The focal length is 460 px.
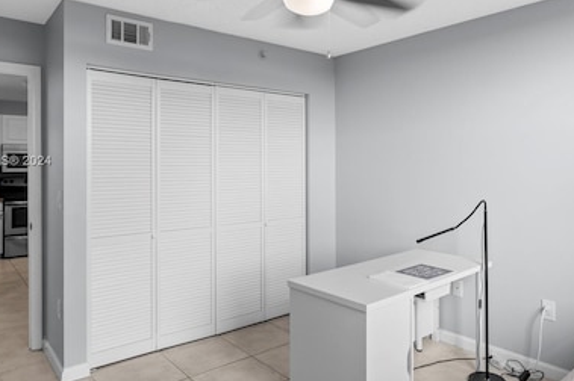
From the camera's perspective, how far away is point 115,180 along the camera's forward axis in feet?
11.4

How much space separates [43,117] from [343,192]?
8.72ft

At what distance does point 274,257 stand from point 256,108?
141 cm

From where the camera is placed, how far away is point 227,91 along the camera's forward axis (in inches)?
157

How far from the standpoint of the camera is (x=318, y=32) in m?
3.72

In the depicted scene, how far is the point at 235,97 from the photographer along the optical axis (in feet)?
13.2

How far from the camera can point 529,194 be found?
299 centimetres

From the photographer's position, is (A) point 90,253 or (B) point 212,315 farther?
(B) point 212,315

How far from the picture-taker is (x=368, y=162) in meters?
4.27

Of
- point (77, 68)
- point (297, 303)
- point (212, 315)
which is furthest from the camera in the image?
point (212, 315)

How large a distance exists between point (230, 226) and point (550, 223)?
254 cm

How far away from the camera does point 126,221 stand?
356cm

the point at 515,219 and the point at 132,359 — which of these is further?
the point at 132,359

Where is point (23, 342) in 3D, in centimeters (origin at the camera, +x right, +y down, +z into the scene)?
(-211, 123, 411)

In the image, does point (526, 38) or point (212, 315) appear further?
point (212, 315)

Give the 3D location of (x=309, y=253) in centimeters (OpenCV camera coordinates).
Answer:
(25, 62, 460)

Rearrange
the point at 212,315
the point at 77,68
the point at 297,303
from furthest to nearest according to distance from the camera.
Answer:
the point at 212,315 > the point at 77,68 > the point at 297,303

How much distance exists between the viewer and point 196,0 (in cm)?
311

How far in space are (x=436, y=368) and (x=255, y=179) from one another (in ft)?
7.08

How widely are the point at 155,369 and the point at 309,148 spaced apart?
229 centimetres

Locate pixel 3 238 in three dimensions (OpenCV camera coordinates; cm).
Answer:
(-413, 67, 739)

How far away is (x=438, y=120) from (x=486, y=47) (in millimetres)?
675

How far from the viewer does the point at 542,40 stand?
2.83m
